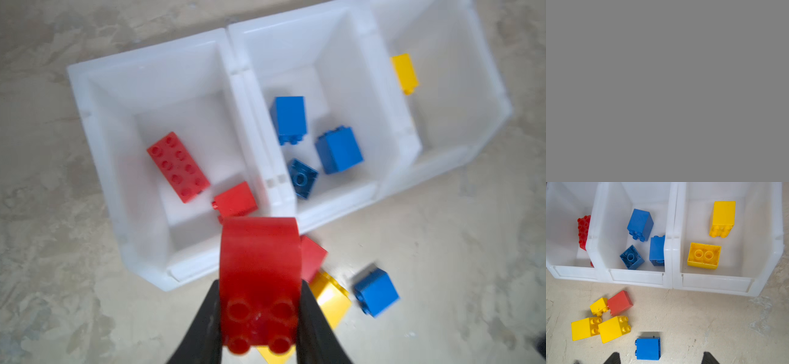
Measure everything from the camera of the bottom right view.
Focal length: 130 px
Set the gripper width for the loose blue square brick located at (648, 348): how wide is it? (Unit: centimetres)
Answer: approximately 4.1 centimeters
